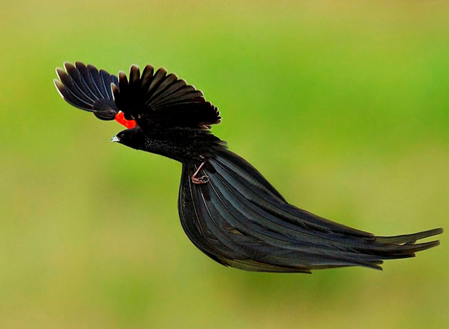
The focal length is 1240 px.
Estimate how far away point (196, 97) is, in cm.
170.7
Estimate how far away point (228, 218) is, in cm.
171.8
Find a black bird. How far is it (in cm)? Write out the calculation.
Pixel: (223, 180)
Opposite edges: (65, 64), (380, 269)
Size in pixels = sqrt((380 - 65)^2 + (269 - 64)^2) = 376 px
Actual size: about 52.0 cm
Depth = focal length * actual size / size in pixels = 1240 * 52.0 / 376 = 171.5 cm
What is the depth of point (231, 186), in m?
1.747
